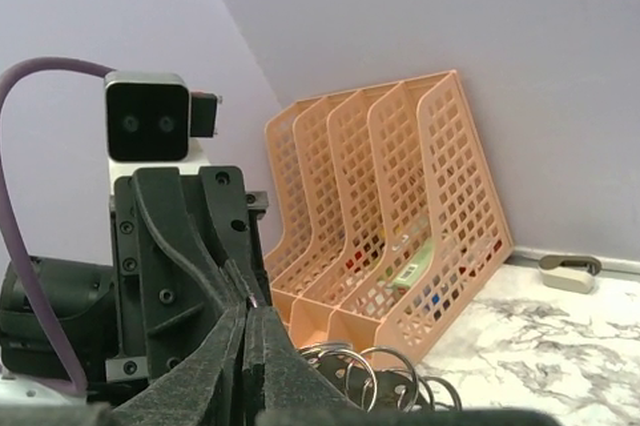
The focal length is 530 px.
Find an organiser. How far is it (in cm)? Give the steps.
Position in the image: (407, 234)
Endpoints: (358, 90), (409, 354)
Size in pixels = sqrt((409 - 358)^2 + (354 - 90)^2) = 269 px
Real size: about 37.5 cm
Depth = focal length * real size / size in pixels = 530 * 37.5 / 269 = 73.9 cm
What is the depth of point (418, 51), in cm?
66.3
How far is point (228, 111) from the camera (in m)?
0.863
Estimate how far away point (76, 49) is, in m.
0.720
